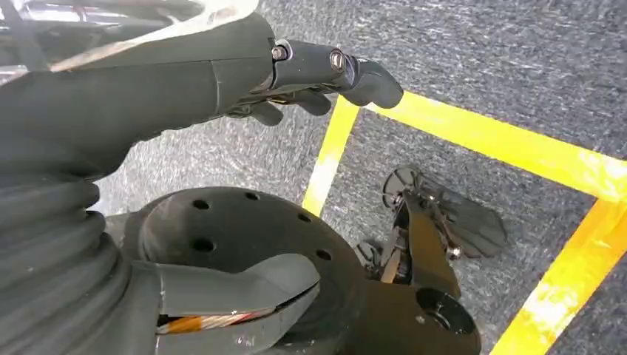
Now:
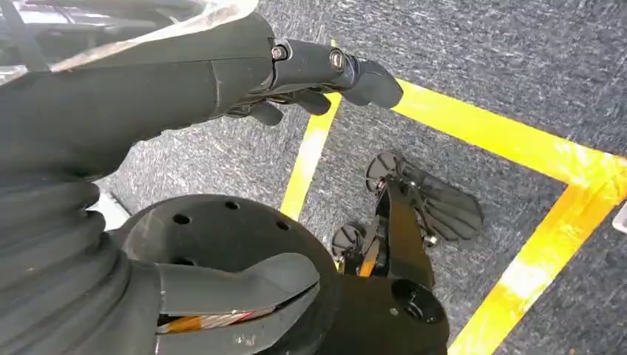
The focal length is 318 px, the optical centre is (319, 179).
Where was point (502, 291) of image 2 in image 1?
[530, 314]
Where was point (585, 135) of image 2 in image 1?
[614, 146]
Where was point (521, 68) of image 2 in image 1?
[541, 80]
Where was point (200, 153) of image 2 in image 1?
[216, 171]
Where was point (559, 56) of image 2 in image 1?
[581, 67]
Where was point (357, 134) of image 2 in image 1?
[373, 149]
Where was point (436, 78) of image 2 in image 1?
[453, 92]
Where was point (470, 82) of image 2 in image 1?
[488, 95]
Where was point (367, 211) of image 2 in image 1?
[383, 228]
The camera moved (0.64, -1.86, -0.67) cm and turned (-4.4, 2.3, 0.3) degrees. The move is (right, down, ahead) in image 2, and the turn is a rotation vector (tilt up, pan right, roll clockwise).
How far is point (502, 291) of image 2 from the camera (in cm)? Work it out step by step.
Same point in image 1: (530, 314)
Lens distortion: small
With the camera's turn undone = (530, 314) rotated by (4.4, -2.3, -0.3) degrees = (507, 282)
Shift in y = 282 − 291 = -9 px, too small to triangulate
Depth ≈ 57.1 cm
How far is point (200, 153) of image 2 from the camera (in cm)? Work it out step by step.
Same point in image 1: (216, 171)
Lens distortion: small
With the camera's turn undone = (216, 171) rotated by (4.4, -2.3, -0.3) degrees = (201, 147)
Shift in y = 147 − 153 = -6 px, too small to triangulate
Depth ≈ 101.4 cm
